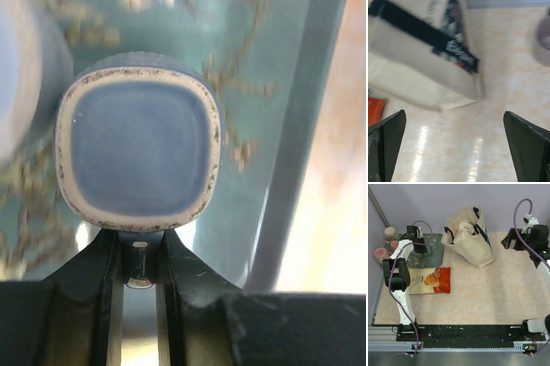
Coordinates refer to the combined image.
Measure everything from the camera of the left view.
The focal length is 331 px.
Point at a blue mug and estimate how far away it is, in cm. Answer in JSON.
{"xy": [139, 148], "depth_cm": 8.7}
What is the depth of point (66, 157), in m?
0.087
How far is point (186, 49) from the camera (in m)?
0.179
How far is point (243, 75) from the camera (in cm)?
19.0
